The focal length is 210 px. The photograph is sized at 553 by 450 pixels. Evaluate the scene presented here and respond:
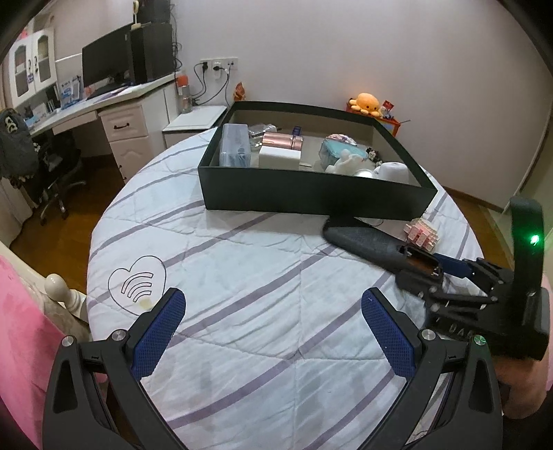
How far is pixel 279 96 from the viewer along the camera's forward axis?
1.202 meters

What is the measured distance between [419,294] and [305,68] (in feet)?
4.525

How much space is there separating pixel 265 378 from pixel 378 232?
0.586ft

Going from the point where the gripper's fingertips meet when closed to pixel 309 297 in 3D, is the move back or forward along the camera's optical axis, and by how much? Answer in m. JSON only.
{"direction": "forward", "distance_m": 0.039}

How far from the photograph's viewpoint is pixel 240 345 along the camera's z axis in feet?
0.456

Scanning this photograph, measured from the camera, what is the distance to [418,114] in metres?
1.138

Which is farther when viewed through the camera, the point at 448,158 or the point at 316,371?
the point at 448,158

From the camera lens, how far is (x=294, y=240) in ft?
0.684

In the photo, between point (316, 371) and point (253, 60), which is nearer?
point (316, 371)

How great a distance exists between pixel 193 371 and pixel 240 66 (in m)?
1.464

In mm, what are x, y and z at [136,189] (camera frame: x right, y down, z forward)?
(-183, -52, 243)

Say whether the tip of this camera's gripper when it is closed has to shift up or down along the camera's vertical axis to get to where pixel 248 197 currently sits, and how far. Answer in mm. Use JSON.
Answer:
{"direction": "up", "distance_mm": 66}

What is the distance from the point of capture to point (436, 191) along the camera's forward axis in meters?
0.202

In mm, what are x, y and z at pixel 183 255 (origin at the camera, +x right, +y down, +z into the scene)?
(-83, 25, 187)

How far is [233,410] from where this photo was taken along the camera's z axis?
0.346 ft

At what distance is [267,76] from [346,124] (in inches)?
42.09

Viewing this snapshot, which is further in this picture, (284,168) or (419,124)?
(419,124)

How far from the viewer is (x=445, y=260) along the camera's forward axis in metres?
0.179

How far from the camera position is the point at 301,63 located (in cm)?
102.0

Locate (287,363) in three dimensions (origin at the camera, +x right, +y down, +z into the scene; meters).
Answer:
(0.011, 0.098, 0.132)

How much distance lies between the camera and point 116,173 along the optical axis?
56.29 inches

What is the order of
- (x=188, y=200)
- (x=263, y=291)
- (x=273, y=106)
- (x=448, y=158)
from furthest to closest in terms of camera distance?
(x=448, y=158) → (x=273, y=106) → (x=188, y=200) → (x=263, y=291)

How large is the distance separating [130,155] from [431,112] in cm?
206.5

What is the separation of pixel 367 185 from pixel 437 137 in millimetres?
1764

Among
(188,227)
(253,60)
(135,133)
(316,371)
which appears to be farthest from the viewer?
(253,60)

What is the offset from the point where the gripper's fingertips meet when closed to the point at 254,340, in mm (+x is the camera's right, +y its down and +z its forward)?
(-12, 48, 13)

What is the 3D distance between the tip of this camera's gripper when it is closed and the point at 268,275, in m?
0.051
